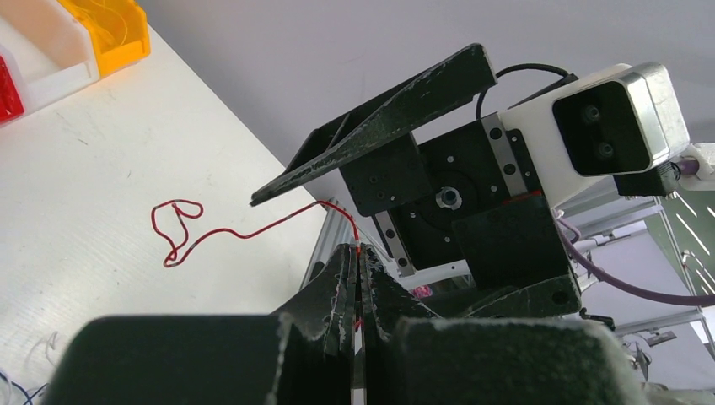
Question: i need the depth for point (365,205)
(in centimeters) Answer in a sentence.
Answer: Looking through the camera, point (365,205) is about 23.0 centimeters away.

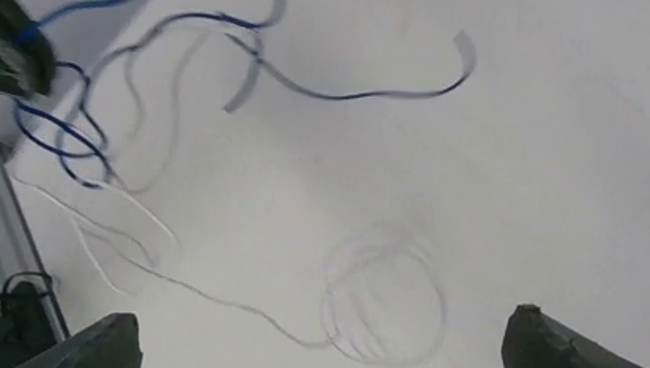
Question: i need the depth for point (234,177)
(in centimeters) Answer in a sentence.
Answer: Looking through the camera, point (234,177) is about 56.9 centimeters away.

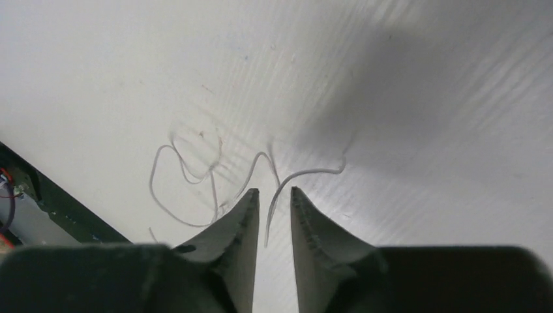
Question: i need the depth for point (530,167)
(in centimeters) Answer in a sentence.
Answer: Looking through the camera, point (530,167) is about 12.3 centimeters away.

